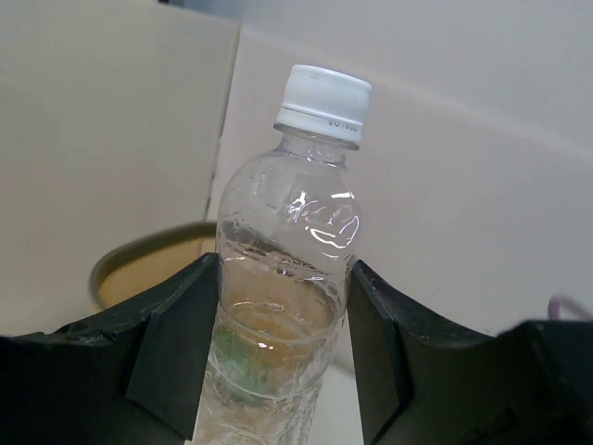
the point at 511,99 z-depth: 48 cm
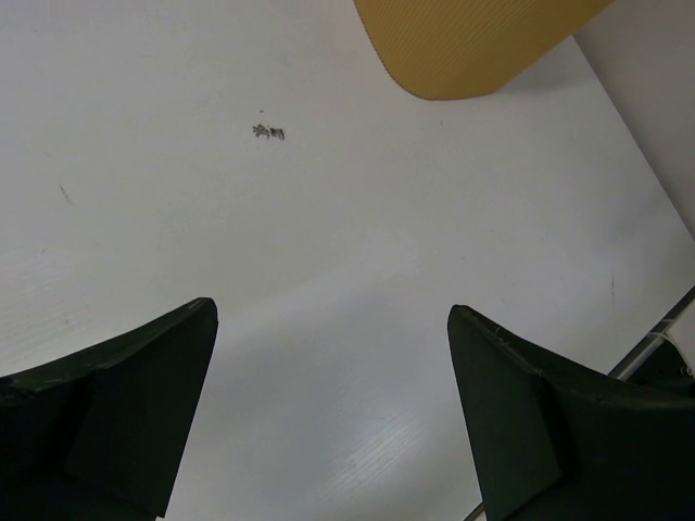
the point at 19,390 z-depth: 7 cm
